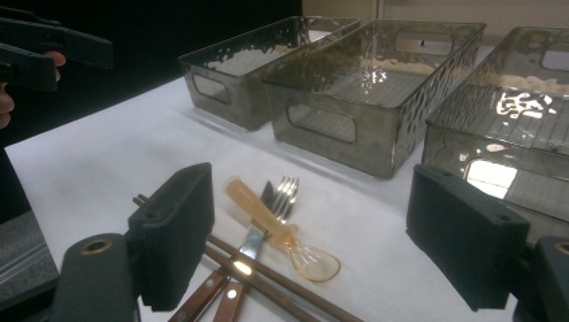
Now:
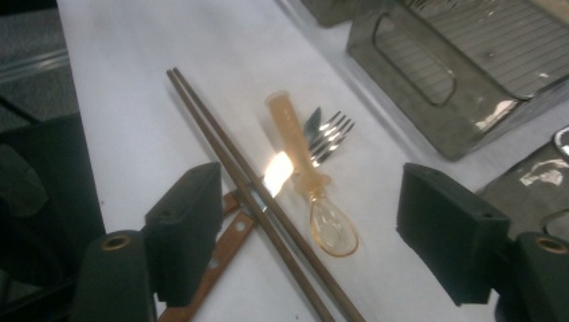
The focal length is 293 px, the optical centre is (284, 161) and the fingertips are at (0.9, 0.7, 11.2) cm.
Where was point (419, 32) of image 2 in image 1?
[315, 100]
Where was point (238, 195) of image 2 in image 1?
[222, 270]
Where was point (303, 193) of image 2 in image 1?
[279, 247]
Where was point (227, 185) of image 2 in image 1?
[210, 268]
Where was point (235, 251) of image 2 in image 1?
[234, 319]
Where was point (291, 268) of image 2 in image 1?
[291, 310]
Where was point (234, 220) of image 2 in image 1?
[225, 292]
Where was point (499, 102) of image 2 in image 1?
[385, 117]
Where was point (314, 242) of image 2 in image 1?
[303, 280]
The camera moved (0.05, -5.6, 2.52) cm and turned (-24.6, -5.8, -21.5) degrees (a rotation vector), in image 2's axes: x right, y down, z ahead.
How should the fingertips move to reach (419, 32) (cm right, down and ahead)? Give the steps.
Match in image 1: (315, 100)
Lens distortion: small
Corrected for the turn = (315, 100) rotated by (24.6, 5.8, 21.5) degrees = (407, -27)
Shift in y = -27 - 32 = -59 px
Pixels from centre = -27 - 161 = -188 px
Depth = (focal length * move down - pixels from centre * move ahead) / shift = (293 * (-5.6) - (-188) * 2.52) / (-59) = (-1640.8 - (-473.76)) / (-59) = -1167.04 / (-59) = 19.8 cm
Right of the camera = (x - centre x) * depth / focal length = (419 - 284) * 19.8 / 293 = 9.1 cm
Down from the camera = (y - centre y) * depth / focal length = (32 - 161) * 19.8 / 293 = -8.7 cm
Offset = (right, down, depth) - fingertips = (9.1, -8.7, 19.8) - (0.9, 0.7, 11.2) = (8.2, -9.4, 8.6) cm
Is that point where the fingertips would close? no
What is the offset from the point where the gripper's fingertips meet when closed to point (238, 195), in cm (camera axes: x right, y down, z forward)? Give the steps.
Match in image 1: (222, 270)
Lens distortion: small
Corrected for the turn = (222, 270) rotated by (24.6, 5.8, 21.5) degrees = (244, 119)
Shift in y = 119 - 195 = -76 px
Pixels from centre = 119 - 161 = -42 px
Depth = (focal length * move down - pixels from centre * move ahead) / shift = (293 * (-5.6) - (-42) * 2.52) / (-76) = (-1640.8 - (-105.84)) / (-76) = -1534.96 / (-76) = 20.2 cm
Right of the camera = (x - centre x) * depth / focal length = (238 - 284) * 20.2 / 293 = -3.2 cm
Down from the camera = (y - centre y) * depth / focal length = (195 - 161) * 20.2 / 293 = 2.3 cm
Offset = (right, down, depth) - fingertips = (-3.2, 2.3, 20.2) - (0.9, 0.7, 11.2) = (-4.1, 1.6, 9.0) cm
Is that point where the fingertips would close? no
